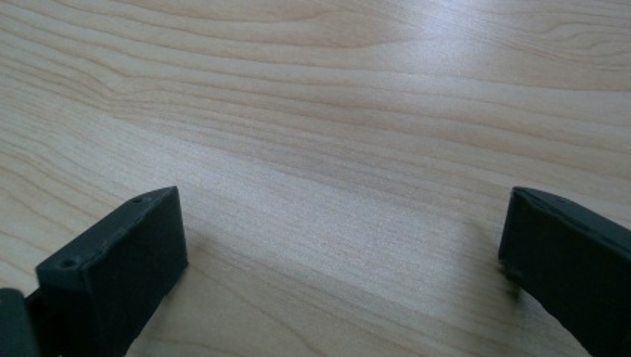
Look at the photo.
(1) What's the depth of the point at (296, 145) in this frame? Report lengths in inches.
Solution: 4.5 inches.
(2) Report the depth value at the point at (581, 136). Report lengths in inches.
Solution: 4.6 inches.
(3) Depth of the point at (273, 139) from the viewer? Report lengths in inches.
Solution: 4.5 inches.
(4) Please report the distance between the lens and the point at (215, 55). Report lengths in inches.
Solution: 5.3 inches.
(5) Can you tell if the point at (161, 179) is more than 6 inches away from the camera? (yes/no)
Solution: No.
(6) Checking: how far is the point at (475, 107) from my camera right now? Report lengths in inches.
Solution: 4.8 inches.
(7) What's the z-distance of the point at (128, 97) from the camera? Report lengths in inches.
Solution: 4.9 inches.
